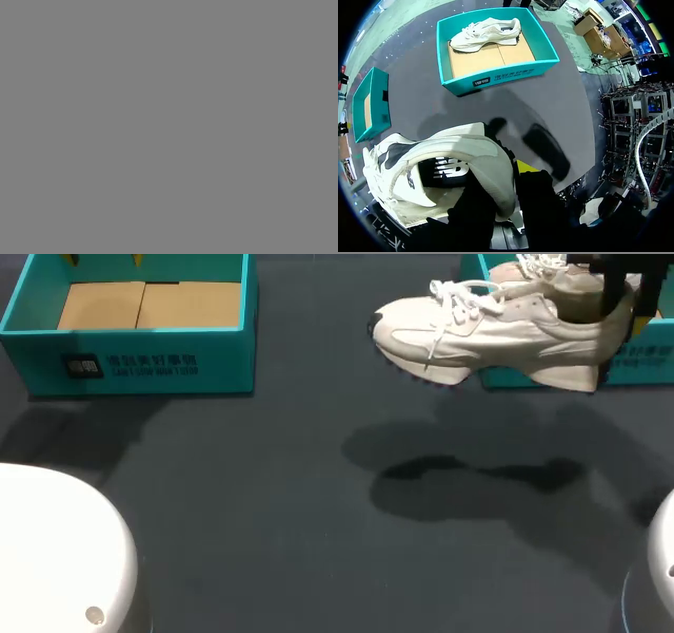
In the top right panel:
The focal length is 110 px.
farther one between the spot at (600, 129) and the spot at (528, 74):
the spot at (600, 129)
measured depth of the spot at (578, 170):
19.9 in
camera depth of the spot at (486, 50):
15.5 in
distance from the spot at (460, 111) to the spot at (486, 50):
10.7 in
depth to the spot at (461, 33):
11.7 in
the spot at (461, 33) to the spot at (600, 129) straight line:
91.3 in
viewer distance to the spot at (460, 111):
15.2 in
